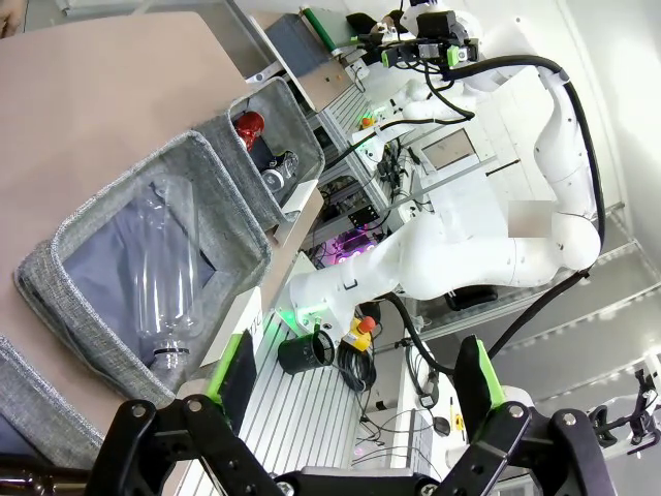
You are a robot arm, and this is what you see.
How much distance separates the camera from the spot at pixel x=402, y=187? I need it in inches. The spot at pixel x=402, y=187 sits about 85.5 inches away.
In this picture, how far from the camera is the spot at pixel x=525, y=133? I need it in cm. The spot at pixel x=525, y=133 sits about 284.9 centimeters away.
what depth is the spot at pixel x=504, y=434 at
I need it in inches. About 3.3 inches from the camera.
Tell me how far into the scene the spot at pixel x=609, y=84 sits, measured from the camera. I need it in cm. That's 220.3 centimeters.
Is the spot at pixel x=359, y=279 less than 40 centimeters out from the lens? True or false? False
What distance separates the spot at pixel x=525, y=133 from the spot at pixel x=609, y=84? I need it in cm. Roughly 92.2 centimeters in a straight line.
